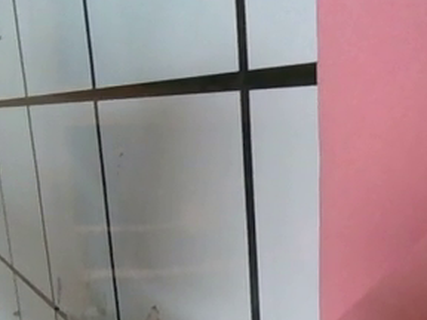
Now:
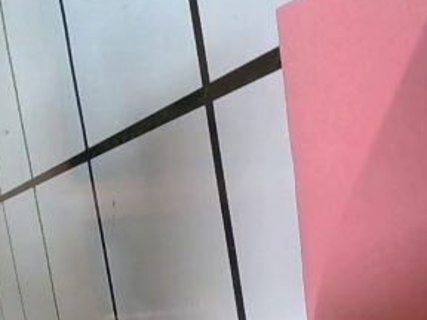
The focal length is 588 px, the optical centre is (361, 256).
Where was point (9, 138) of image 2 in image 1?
[2, 46]
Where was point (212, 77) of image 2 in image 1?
[252, 66]
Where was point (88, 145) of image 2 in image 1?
[96, 85]
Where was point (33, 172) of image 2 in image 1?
[28, 91]
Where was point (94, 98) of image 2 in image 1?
[107, 38]
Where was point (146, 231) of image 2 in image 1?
[155, 194]
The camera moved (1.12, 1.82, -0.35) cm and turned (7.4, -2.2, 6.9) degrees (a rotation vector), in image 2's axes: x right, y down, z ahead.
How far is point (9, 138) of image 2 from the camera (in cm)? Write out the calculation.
Match in image 1: (2, 46)
Lens distortion: too large to triangulate
Depth ~ 31.4 cm
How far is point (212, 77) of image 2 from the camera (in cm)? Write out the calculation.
Match in image 1: (252, 66)
Lens distortion: small
Corrected for the turn = (252, 66) rotated by (-7.4, 2.2, -6.9) degrees = (261, 160)
Disparity in y = 160 - 77 = 83 px
Pixels from centre = 160 - 256 = -96 px
Depth = (focal length * move down - pixels from centre * move ahead) / disparity = (588 * 1.82 - (-96) * (-0.35)) / 83 = (1070.16 - 33.6) / 83 = 1036.56 / 83 = 12.5 cm
